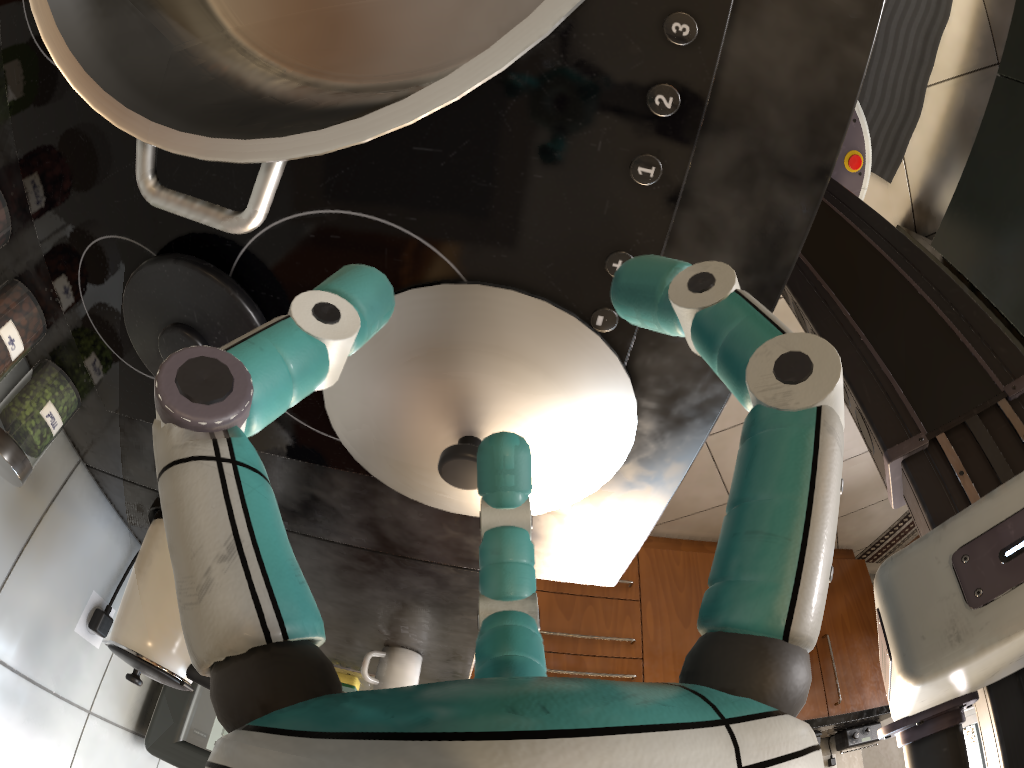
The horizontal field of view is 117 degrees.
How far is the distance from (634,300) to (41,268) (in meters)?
0.536

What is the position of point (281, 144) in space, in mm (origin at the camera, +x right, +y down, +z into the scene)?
(-77, -80, 141)

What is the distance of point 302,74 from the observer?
0.218 m

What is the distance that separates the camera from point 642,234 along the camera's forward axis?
27.1 centimetres

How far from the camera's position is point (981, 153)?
69.9 cm

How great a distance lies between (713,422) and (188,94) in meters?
0.393

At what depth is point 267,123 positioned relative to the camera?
159mm

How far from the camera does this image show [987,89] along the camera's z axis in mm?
732

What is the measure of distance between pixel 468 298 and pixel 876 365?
0.479m

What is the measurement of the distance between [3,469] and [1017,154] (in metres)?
1.744

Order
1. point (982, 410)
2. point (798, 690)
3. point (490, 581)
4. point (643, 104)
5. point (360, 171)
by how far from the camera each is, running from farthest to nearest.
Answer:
point (982, 410) > point (360, 171) > point (643, 104) > point (490, 581) > point (798, 690)

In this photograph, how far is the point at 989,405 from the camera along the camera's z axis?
34.0cm

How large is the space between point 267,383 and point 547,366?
0.258 metres

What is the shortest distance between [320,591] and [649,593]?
1.469m

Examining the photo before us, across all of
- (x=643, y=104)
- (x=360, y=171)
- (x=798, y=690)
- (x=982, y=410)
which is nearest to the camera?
(x=798, y=690)

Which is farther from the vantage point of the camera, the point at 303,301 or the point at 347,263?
the point at 347,263

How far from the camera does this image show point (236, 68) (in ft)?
0.633

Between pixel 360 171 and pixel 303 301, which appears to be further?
pixel 360 171

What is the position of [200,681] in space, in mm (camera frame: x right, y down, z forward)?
(-367, 350, 436)

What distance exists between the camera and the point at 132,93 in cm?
13.5

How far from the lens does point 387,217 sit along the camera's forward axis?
27.8cm

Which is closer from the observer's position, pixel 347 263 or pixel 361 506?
pixel 347 263

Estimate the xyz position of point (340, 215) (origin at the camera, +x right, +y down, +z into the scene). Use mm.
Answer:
(-104, -102, 279)
